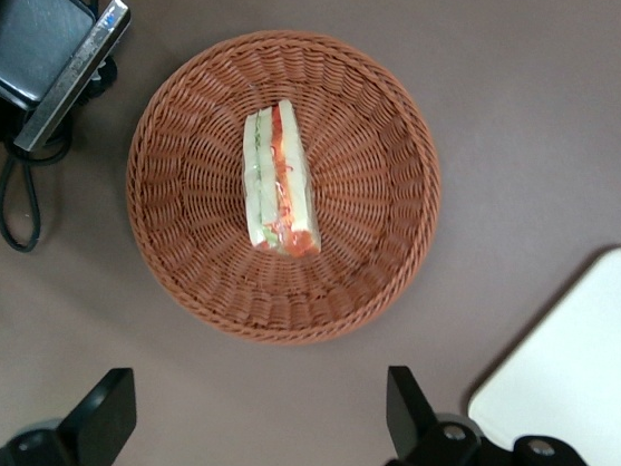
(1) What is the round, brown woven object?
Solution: It is a wicker basket.
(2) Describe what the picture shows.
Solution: A wrapped sandwich lies in a round brown wicker basket on a grey surface, with a white object at the right, a metallic object with a black cable at the upper left, and black gripper parts along the bottom edge.
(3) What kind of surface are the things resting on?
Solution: A plain grey surface
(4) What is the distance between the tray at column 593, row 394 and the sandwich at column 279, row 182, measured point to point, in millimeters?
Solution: Straight line: 435 mm.
